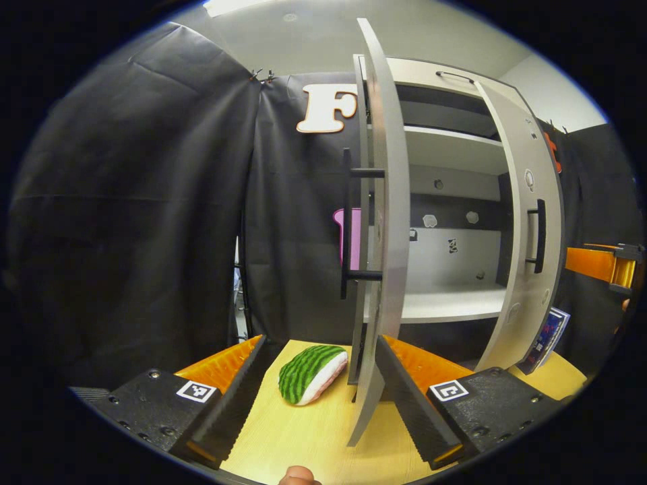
Q: Estimate depth: the surface at x=331, y=339. (Unit: millimeters)
A: 819
Q: Estimate depth: the toy watermelon slice at x=311, y=372. (Unit: millimeters)
A: 469
Q: Estimate depth: the surface at x=458, y=291. (Unit: millimeters)
A: 520
